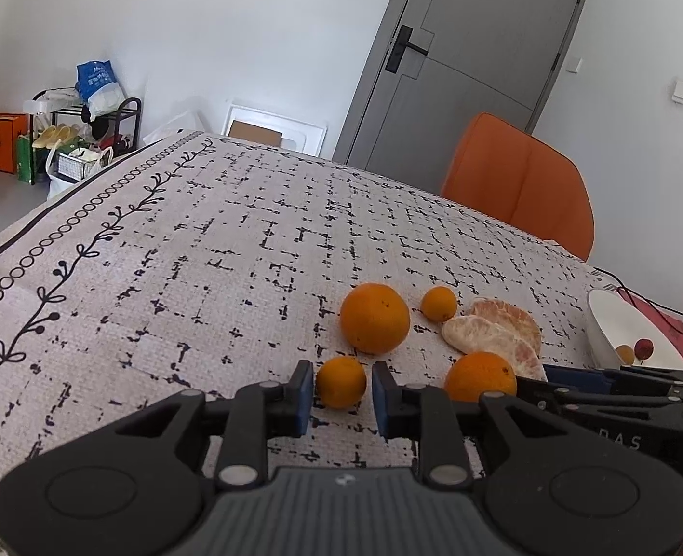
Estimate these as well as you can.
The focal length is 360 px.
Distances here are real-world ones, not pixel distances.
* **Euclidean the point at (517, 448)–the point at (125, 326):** 16.9 cm.
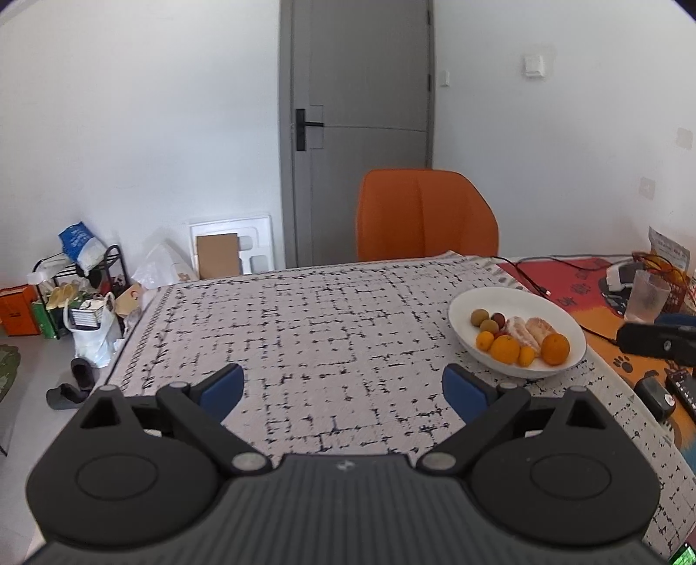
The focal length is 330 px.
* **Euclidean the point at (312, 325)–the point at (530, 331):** 31.4 cm.
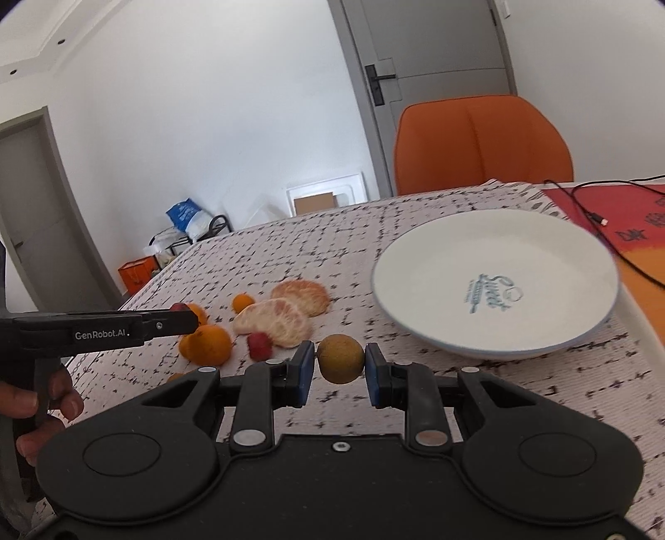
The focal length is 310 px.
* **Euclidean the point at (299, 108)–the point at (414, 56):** 69.0 cm.
